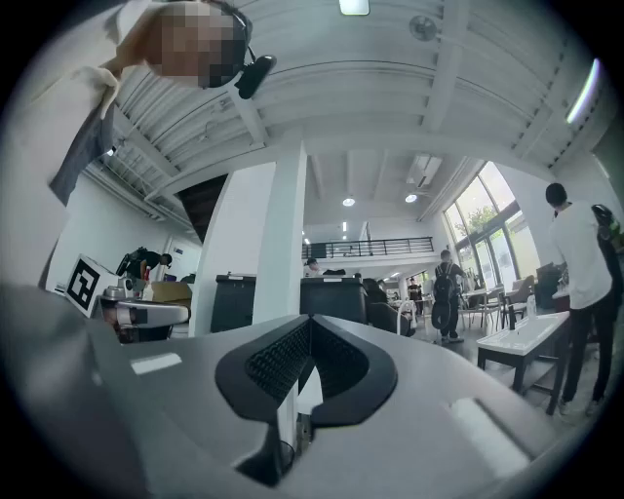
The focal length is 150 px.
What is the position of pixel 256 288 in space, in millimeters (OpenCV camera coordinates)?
(-325, 255, 802)

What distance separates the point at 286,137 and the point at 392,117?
3.893 ft

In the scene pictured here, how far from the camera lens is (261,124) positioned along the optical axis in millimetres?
1299

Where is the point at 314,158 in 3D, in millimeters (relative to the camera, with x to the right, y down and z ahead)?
(54, -3431, 5317)

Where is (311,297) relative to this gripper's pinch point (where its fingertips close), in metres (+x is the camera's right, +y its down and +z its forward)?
(-0.004, 0.330, 0.926)

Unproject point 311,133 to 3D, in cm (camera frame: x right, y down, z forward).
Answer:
(-1.6, -116.4, 131.0)

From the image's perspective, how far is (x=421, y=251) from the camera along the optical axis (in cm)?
577.8

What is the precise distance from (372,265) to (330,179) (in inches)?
168.45

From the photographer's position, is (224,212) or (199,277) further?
(224,212)

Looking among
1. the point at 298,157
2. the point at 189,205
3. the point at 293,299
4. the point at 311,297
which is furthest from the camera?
the point at 189,205

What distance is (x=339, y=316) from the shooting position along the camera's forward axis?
38.51 inches

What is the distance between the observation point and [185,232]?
336.8 cm

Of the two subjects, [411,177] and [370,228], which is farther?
[370,228]

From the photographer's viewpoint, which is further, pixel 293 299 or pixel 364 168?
pixel 364 168

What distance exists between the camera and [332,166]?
5.71m

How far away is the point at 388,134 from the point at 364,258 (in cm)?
547.0

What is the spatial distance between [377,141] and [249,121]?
4.348 ft

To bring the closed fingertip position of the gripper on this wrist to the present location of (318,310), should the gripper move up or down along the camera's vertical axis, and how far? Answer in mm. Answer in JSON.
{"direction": "down", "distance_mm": 413}

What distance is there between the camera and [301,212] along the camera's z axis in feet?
3.79

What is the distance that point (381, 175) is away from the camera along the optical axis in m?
5.49

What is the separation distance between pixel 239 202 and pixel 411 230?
7331 millimetres

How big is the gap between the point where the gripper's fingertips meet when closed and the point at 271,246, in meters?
0.82

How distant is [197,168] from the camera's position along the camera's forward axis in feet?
5.03

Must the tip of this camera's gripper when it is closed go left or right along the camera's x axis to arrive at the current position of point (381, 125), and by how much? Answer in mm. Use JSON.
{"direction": "right", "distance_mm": 718}

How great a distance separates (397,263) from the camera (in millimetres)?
5826

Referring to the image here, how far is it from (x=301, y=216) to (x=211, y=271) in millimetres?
1024

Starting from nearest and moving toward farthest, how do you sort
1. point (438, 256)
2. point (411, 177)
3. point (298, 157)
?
point (298, 157) < point (411, 177) < point (438, 256)
